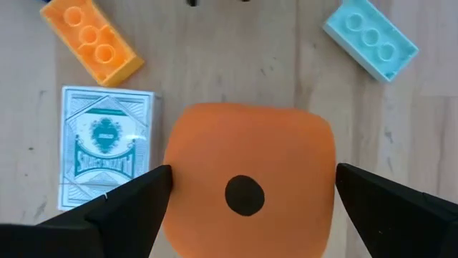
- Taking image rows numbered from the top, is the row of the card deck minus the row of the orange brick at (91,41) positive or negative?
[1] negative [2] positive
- 2
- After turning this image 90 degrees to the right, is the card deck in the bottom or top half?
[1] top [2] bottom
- 1
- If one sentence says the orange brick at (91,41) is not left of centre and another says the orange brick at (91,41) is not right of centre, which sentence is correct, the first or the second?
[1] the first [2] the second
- 2
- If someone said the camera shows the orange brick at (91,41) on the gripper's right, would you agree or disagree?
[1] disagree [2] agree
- 1
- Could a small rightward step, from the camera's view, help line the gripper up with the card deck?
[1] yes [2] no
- 2
